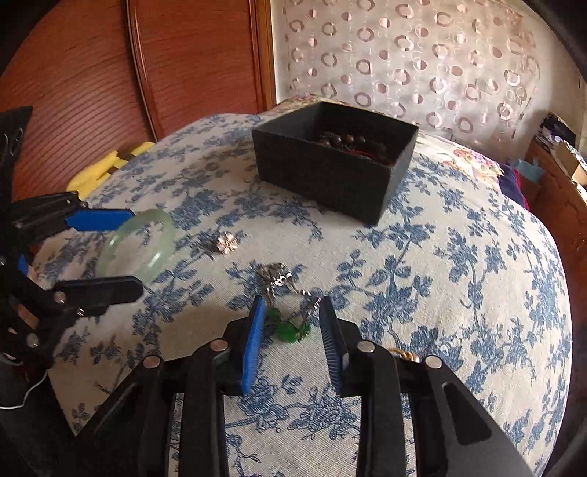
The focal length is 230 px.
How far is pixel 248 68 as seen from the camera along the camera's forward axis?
3.108ft

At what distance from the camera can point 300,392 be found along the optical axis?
0.343 ft

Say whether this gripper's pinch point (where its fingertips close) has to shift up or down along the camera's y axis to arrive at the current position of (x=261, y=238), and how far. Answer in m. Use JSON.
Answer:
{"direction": "up", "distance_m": 0.044}

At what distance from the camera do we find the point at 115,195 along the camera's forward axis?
9.49 inches

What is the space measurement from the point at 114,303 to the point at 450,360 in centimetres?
20.1

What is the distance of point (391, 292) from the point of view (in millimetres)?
140

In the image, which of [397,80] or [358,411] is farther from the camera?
[397,80]

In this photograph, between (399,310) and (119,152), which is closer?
(399,310)

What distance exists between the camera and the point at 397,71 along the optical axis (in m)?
1.273

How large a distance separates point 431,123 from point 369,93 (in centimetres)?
60.1

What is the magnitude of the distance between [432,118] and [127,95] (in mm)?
2078

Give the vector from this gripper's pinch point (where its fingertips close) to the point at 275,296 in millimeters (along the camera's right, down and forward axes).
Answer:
(-12, -5, 14)

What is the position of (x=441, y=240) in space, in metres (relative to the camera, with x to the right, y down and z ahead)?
(0.130, -0.006, 0.166)

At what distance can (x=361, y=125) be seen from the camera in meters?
0.231

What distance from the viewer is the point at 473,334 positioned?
112 mm

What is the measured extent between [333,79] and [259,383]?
87.99 inches

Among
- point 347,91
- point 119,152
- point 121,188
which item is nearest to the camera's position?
point 121,188

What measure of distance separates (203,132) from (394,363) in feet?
1.363

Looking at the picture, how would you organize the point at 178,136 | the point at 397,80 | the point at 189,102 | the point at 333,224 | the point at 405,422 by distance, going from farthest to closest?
the point at 397,80
the point at 189,102
the point at 178,136
the point at 333,224
the point at 405,422

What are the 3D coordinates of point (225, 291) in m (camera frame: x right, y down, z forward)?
(-0.045, 0.029, 0.147)

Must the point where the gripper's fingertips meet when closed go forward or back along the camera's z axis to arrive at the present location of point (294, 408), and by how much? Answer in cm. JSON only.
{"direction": "back", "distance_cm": 3.1}

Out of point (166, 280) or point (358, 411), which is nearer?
point (358, 411)

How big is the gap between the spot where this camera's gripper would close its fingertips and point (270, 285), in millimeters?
27

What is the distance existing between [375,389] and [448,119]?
212.4 cm

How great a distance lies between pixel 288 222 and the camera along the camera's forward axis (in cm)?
18.5

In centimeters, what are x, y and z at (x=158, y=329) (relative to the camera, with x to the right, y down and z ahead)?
(-9.2, 5.6, 12.8)

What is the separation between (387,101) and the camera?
5.026 feet
